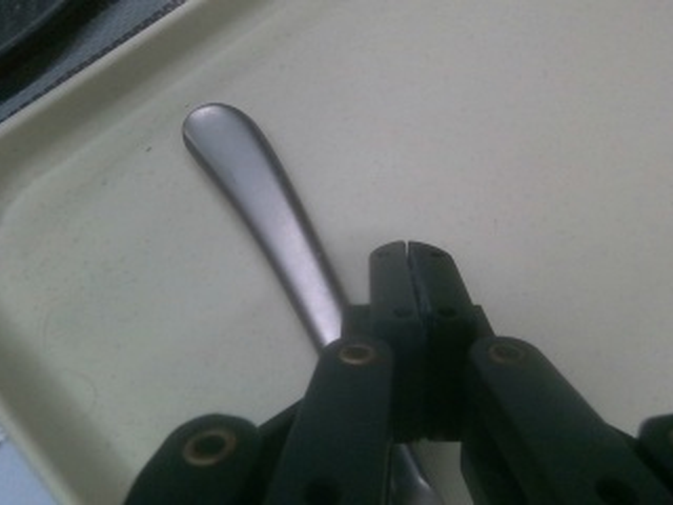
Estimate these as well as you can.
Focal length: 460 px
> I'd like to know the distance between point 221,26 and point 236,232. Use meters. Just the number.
0.062
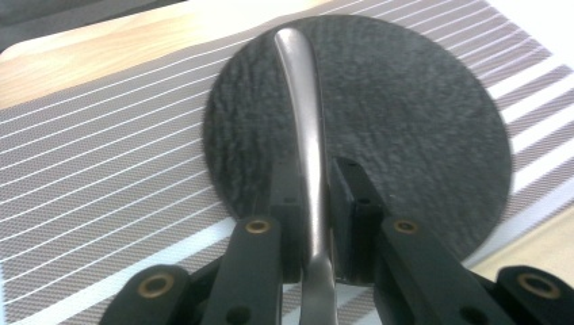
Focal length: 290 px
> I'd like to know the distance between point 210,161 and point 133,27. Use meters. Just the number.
0.200
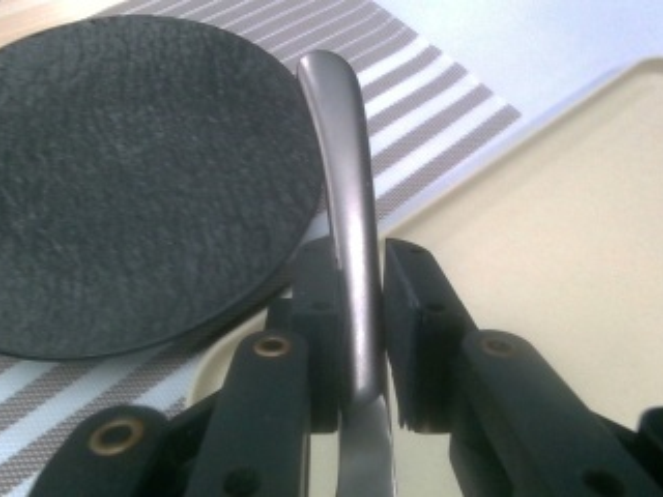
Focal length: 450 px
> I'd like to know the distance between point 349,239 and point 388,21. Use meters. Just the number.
0.269
